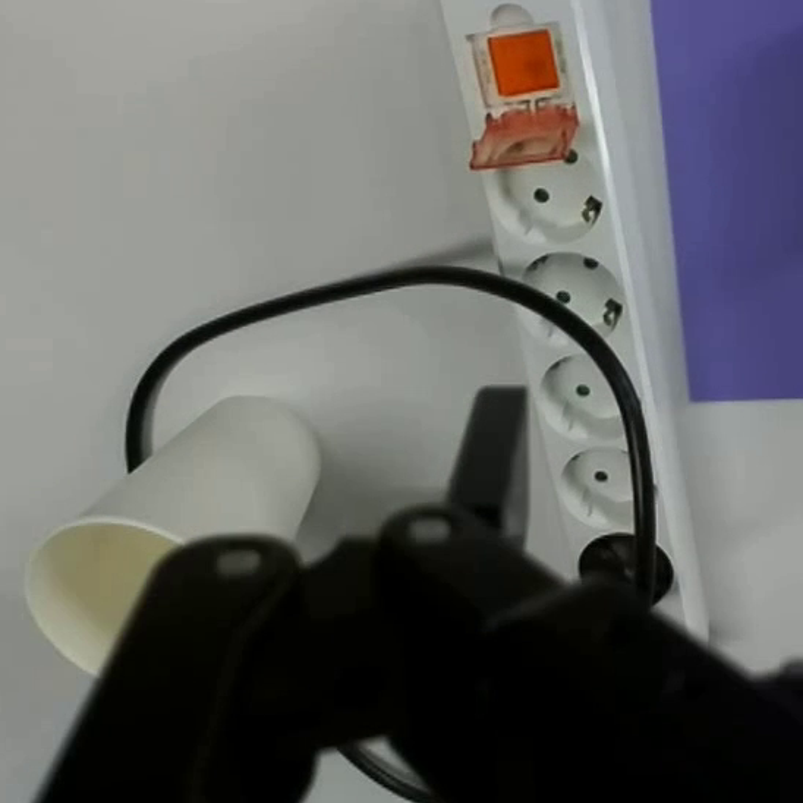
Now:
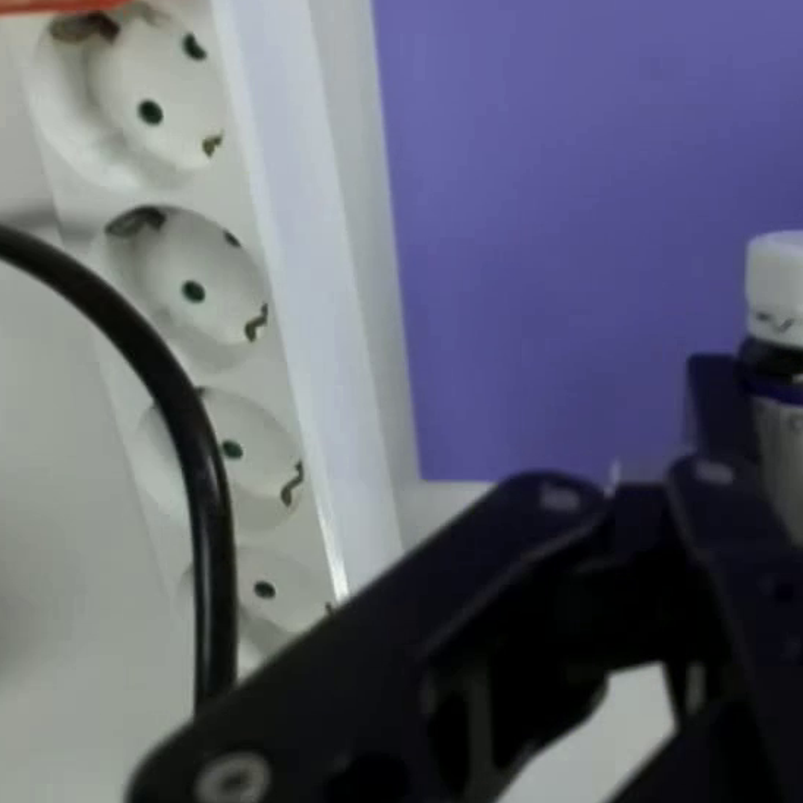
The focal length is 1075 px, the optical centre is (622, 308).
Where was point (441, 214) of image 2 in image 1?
[703, 237]
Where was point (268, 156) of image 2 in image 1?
[622, 218]
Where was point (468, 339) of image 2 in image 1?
[719, 312]
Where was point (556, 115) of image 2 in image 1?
[774, 174]
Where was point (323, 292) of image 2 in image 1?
[639, 291]
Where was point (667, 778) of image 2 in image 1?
on the gripper
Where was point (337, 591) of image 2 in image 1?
[657, 470]
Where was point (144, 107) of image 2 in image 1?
[537, 193]
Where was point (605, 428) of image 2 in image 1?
out of view
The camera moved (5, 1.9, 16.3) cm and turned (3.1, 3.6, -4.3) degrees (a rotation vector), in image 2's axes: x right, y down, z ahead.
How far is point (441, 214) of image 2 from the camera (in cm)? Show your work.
In image 1: (703, 237)
Lens distortion: small
With the camera's turn undone = (703, 237) rotated by (-3.1, -3.6, 4.3) degrees = (638, 299)
Parallax in x = 638 - 441 = 197 px
Pixels from centre = 638 - 622 = 16 px
Depth = (focal length * move right - pixels from centre * move ahead) / parallax = (1075 * 5 - 16 * 16.3) / 197 = (5375 - 260.8) / 197 = 5114.2 / 197 = 26.0 cm
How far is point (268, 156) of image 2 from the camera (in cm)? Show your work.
In image 1: (622, 218)
Lens distortion: small
With the camera's turn undone = (622, 218) rotated by (-3.1, -3.6, 4.3) degrees = (559, 274)
Parallax in x = 559 - 268 = 291 px
Pixels from centre = 559 - 622 = -63 px
Depth = (focal length * move right - pixels from centre * move ahead) / parallax = (1075 * 5 - (-63) * 16.3) / 291 = (5375 - (-1026.9)) / 291 = 6401.9 / 291 = 22.0 cm
